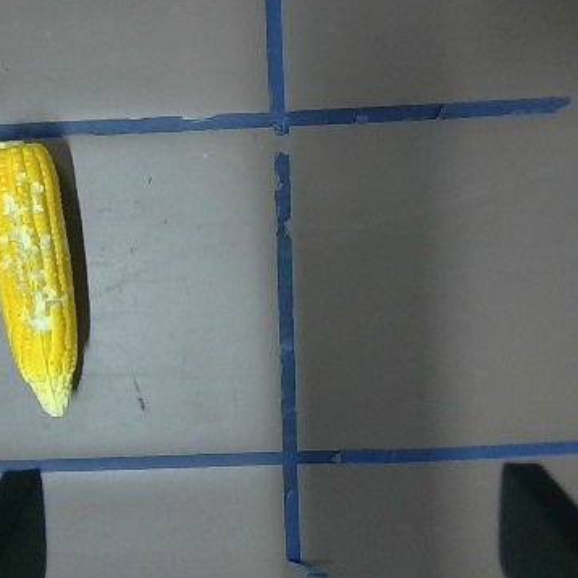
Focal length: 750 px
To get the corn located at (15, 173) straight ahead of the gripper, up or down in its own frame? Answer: Up.
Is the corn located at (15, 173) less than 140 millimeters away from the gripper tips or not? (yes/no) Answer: No.
